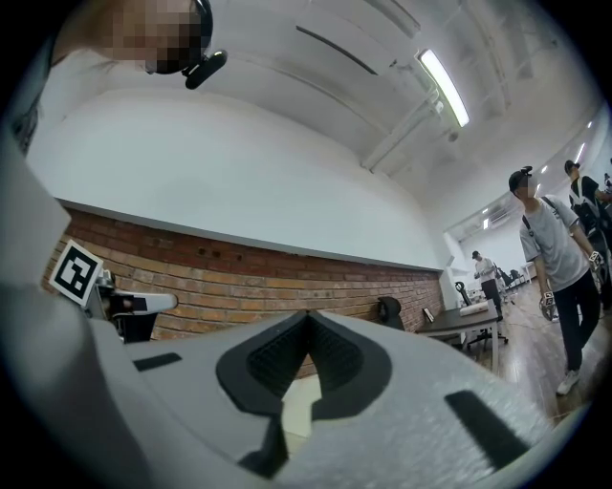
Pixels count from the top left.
Between the spot at [329, 200] and the spot at [320, 358], which is nearer the lens? Answer in JSON.
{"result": "spot at [320, 358]"}
Check the photo: how much farther is the spot at [417, 310] than the spot at [358, 271]? [mm] Answer in JSON.
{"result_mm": 226}
Tell me the distance from the viewpoint to the spot at [288, 320]. [mm] Answer in JSON.
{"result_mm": 95}
The spot at [375, 265] or the spot at [429, 172]: which one is farther away from the camera? Answer in JSON.
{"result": "spot at [429, 172]"}
Measure how far the spot at [329, 200] and the spot at [288, 320] are from each other. [mm] Answer in JSON.
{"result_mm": 1042}
For the log: distance between the spot at [320, 358] and the spot at [375, 265]? [mm] Answer in JSON.
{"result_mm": 1289}
